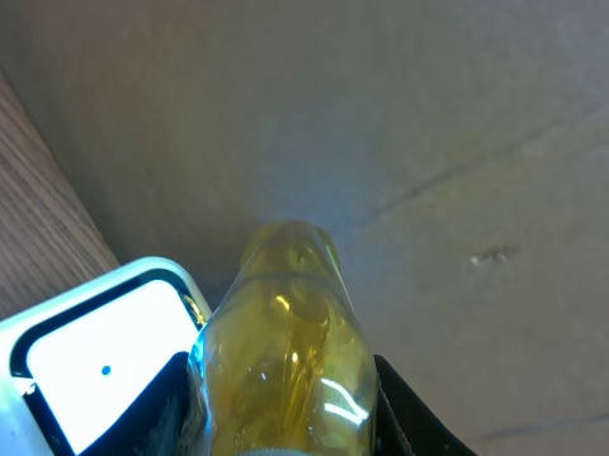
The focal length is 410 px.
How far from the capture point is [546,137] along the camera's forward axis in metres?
0.178

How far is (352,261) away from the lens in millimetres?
231

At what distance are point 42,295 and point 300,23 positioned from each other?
0.706ft

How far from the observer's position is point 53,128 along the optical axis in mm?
291

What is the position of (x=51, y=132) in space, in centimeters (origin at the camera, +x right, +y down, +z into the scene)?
(-18.5, -7.0, 29.3)

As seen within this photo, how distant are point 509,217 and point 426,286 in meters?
0.054

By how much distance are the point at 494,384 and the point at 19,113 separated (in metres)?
0.349

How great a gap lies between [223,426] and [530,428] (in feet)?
0.693

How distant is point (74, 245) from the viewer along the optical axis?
0.273 m

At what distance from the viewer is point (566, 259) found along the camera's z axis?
0.619 ft

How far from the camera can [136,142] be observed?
10.46 inches

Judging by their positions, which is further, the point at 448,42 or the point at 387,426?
the point at 448,42

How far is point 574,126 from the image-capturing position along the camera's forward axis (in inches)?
6.81

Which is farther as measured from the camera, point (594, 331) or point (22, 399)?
point (594, 331)

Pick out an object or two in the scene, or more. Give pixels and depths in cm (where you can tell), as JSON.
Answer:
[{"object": "bottle", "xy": [288, 342]}, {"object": "white scanner", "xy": [79, 367], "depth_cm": 17.9}]

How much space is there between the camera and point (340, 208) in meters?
0.224

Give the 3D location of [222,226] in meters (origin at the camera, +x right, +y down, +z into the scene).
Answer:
(-0.052, -0.001, 0.258)

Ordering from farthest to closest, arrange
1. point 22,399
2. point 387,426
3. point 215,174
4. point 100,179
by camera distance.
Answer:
point 100,179, point 215,174, point 22,399, point 387,426
